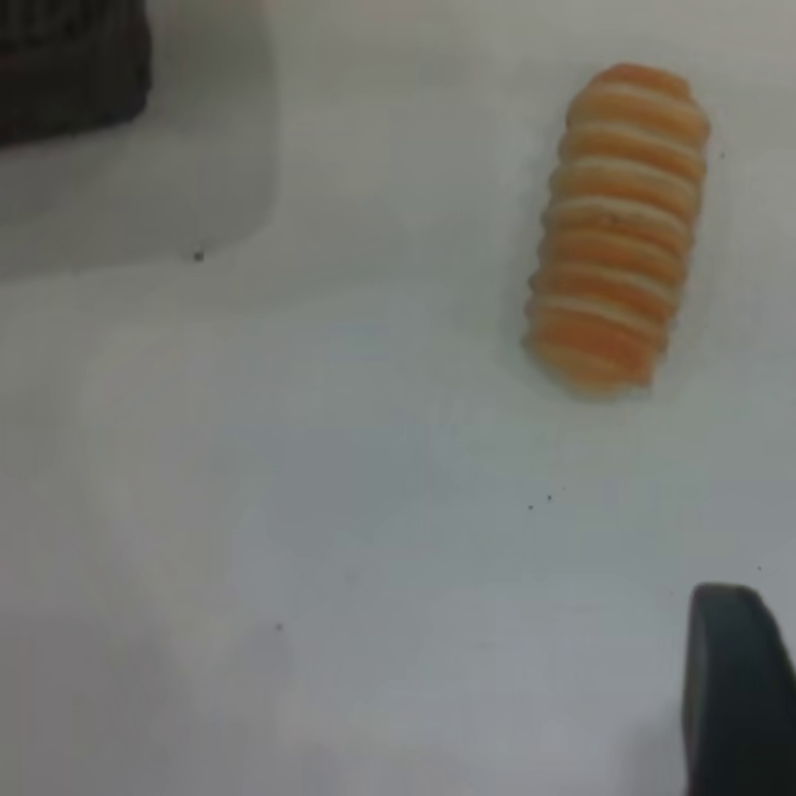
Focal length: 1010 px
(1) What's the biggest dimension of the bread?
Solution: Approximately 14.5 cm.
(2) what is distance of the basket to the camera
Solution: Approximately 45.4 cm.
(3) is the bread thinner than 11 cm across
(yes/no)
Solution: Yes.
